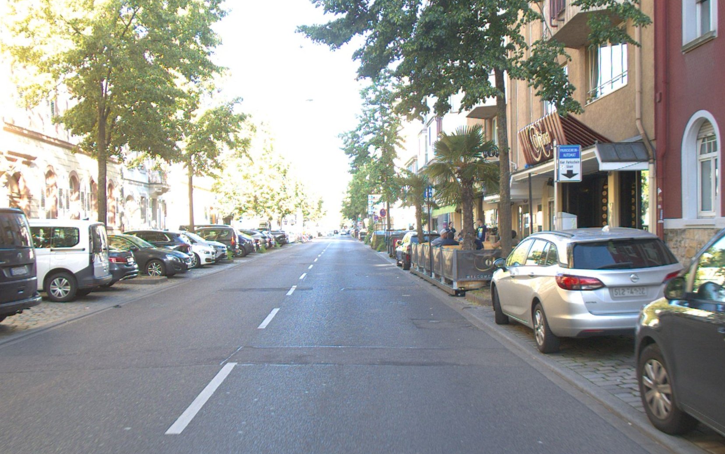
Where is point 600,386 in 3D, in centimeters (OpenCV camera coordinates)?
(234, 149, 694)

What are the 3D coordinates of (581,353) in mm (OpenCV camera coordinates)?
(2696, 1484, 8740)

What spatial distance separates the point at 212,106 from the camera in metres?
33.8

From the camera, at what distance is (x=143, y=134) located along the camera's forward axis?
76.7 feet

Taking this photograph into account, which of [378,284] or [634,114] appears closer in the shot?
[634,114]

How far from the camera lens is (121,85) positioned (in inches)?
814

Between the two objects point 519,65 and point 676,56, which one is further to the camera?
point 676,56

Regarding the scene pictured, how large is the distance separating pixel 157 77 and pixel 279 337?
44.6 ft

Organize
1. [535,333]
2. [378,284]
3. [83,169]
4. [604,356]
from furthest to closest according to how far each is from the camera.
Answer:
1. [83,169]
2. [378,284]
3. [535,333]
4. [604,356]

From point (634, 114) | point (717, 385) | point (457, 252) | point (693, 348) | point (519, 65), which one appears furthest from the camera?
point (634, 114)

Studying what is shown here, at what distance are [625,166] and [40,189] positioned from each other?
22871 millimetres

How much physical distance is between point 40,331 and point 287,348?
4920 mm

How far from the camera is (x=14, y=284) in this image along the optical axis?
11198 millimetres

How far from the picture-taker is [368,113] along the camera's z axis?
52467 mm

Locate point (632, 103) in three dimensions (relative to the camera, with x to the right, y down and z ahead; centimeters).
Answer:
(679, -296, 1785)

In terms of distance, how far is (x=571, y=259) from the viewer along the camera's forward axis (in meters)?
8.59

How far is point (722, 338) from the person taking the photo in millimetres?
4408

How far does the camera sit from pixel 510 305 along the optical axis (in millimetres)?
10999

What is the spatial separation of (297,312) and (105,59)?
34.2ft

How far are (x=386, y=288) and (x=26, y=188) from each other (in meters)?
16.9

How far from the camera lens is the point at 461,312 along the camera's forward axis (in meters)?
13.0

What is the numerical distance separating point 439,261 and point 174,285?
7.71 m

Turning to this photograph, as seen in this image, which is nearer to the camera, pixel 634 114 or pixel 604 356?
pixel 604 356
